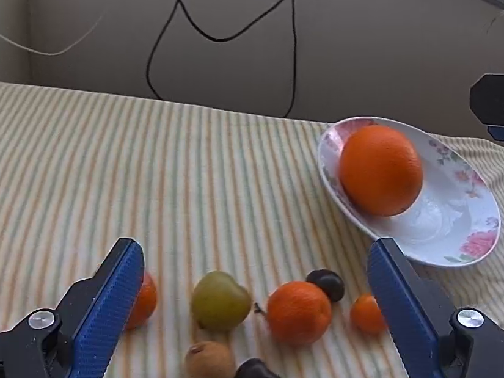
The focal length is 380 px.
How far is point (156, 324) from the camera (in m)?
0.19
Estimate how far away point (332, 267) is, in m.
0.25
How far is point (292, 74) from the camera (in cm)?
58.1
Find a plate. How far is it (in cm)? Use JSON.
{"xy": [451, 228], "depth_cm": 29.1}
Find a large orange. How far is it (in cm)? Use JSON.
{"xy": [380, 170], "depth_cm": 26.3}
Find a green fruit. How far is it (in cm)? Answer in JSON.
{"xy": [220, 305], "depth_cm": 18.7}
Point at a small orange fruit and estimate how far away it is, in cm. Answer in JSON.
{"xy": [299, 308], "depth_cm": 18.6}
